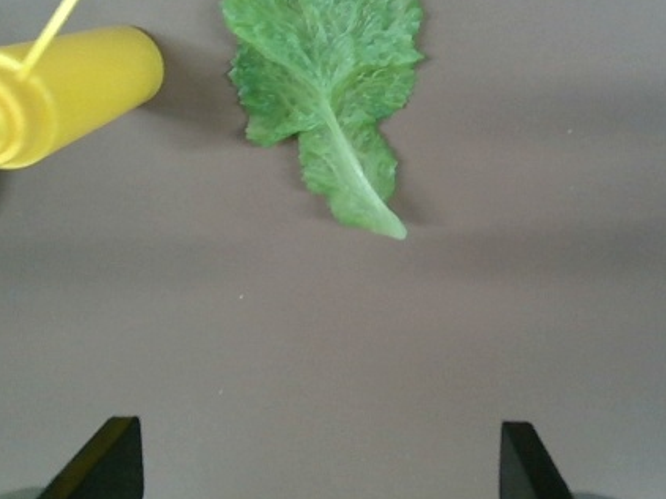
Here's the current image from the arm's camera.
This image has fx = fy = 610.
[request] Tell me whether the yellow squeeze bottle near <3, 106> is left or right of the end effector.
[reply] left
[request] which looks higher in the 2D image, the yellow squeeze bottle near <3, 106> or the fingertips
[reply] the yellow squeeze bottle near <3, 106>
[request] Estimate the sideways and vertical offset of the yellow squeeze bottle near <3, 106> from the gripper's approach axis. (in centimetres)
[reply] left 12.4 / up 9.1
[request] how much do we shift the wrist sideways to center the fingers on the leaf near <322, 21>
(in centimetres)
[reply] left 1.2
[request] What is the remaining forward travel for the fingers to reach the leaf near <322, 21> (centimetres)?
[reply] 19.6
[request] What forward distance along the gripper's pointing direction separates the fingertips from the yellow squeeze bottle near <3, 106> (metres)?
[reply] 0.075
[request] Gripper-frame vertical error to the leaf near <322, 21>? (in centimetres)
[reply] up 14.5
